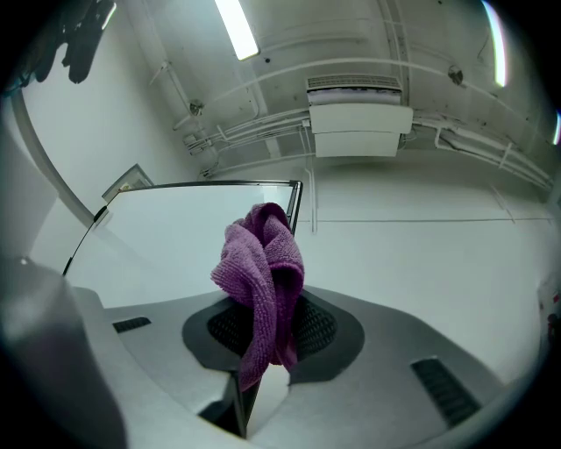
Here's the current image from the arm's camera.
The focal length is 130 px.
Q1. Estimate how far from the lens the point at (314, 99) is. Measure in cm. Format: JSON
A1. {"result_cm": 93.9}

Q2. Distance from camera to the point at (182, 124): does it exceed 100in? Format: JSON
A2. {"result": false}

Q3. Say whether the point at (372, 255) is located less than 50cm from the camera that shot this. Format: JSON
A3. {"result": false}

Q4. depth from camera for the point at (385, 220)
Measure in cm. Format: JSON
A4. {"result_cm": 83.7}

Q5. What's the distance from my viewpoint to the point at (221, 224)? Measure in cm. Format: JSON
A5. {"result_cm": 25.1}

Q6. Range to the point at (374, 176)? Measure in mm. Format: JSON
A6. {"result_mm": 1158}

